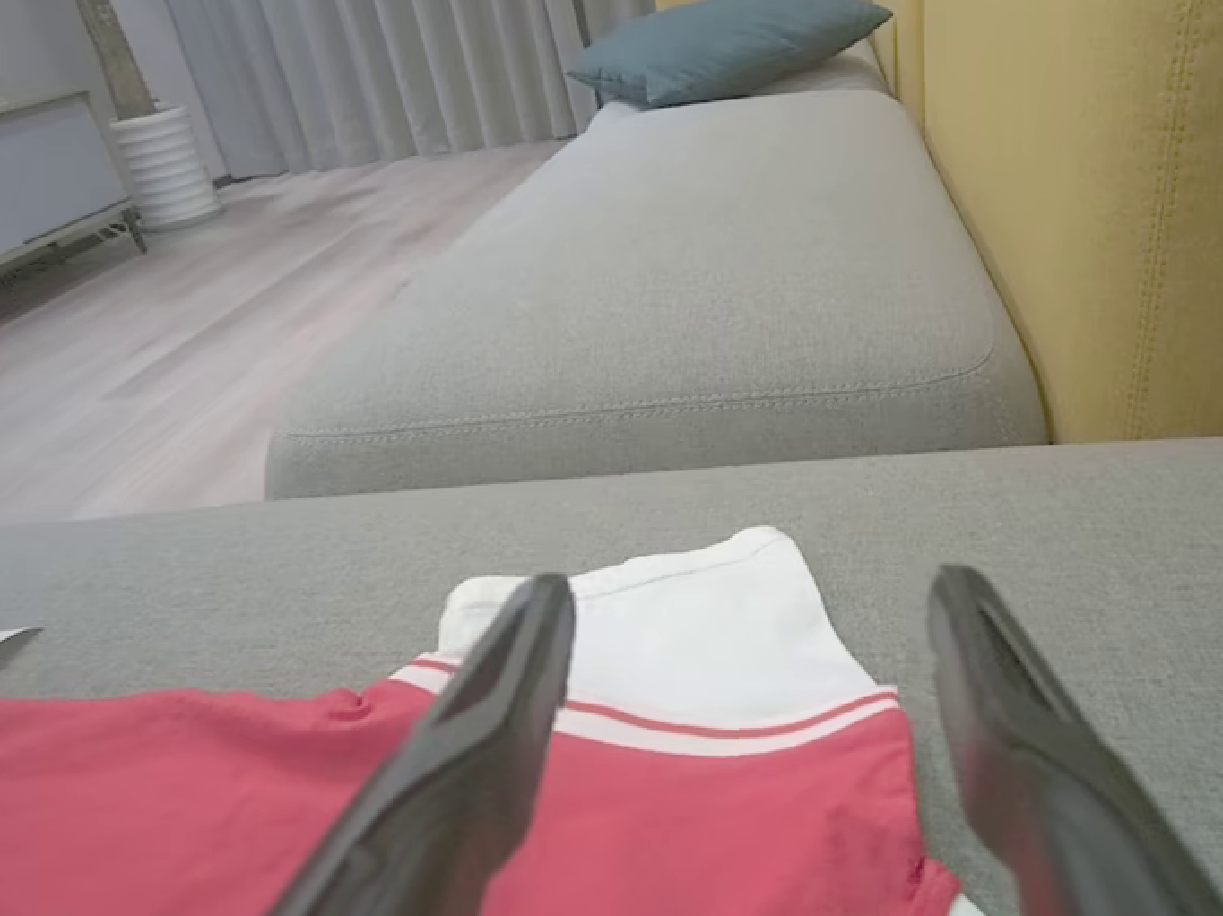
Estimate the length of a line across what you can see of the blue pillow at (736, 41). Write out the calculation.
Actual size ≈ 52.4 cm
Edges: (592, 87), (864, 1)
Size in pixels = √((864 - 592)² + (87 - 1)²) = 285 px
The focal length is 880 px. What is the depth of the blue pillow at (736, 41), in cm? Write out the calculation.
Depth = focal length × actual size / size in pixels = 880 × 52.4 / 285 = 161.8 cm
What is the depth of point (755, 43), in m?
1.51
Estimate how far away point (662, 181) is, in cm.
97.4
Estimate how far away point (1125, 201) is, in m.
0.47
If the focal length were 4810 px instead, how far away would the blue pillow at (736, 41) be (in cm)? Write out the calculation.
Depth = focal length × actual size / size in pixels = 4810 × 52.4 / 285 = 884.4 cm
